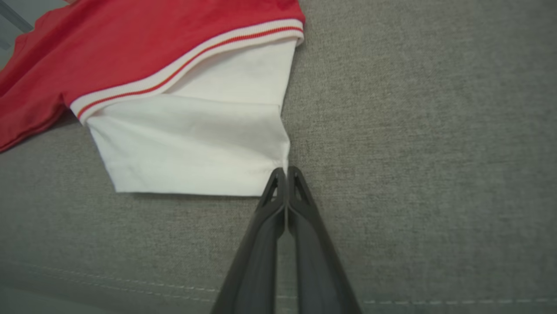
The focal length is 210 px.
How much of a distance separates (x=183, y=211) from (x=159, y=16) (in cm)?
15.8

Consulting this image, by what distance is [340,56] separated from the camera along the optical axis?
11.9cm

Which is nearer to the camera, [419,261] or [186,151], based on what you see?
[419,261]

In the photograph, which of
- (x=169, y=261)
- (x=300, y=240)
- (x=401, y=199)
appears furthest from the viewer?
(x=169, y=261)

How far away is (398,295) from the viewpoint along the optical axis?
8.1 centimetres

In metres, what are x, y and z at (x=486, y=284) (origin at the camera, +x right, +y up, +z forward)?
(0.075, -0.046, 0.074)

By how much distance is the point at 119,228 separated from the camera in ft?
0.42

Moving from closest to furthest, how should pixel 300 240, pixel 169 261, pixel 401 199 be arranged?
pixel 300 240 → pixel 401 199 → pixel 169 261

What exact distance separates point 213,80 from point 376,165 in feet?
0.34

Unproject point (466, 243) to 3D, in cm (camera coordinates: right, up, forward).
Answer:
(7.1, -3.3, 7.9)

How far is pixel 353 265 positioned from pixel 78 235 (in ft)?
0.56

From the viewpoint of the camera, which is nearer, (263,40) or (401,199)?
(401,199)

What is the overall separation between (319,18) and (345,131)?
0.08 metres

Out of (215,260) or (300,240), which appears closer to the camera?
(300,240)

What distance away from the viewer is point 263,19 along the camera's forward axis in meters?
0.13

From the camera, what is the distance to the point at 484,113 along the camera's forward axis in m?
0.09

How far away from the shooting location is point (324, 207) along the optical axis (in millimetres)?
97

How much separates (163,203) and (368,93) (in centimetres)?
12.7

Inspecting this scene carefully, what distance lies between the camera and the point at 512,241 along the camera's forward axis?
0.244 feet

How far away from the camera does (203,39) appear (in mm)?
132

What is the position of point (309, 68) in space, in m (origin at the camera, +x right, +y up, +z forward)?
(0.018, 0.050, 0.122)

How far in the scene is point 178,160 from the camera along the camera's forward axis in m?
0.12

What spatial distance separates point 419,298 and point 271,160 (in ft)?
0.27
